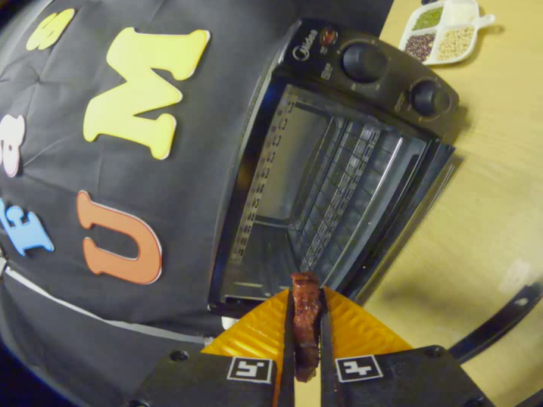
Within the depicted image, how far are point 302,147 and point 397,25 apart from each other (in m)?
0.36

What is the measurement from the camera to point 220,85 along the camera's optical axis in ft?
1.60

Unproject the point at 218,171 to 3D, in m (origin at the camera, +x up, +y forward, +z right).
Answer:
(0.085, 0.561, -0.126)

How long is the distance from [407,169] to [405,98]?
0.09 meters

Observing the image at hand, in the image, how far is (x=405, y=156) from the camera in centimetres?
22.0

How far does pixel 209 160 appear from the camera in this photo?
21.72 inches

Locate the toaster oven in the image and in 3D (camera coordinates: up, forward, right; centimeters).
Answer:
(338, 162), at (6.9, 34.1, 9.7)

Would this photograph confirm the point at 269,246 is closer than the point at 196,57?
Yes

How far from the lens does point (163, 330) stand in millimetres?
733

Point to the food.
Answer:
(306, 324)

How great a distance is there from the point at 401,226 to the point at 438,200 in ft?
0.18

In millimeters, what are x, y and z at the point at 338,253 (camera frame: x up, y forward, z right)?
(-74, 295, 84)

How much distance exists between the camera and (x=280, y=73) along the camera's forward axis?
0.498 feet

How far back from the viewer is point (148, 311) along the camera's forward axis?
0.69 metres

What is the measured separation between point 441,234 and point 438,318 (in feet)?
0.33

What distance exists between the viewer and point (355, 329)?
0.300 ft

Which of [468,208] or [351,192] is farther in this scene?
[351,192]

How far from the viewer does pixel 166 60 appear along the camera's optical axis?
1.481ft

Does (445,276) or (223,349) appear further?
(445,276)
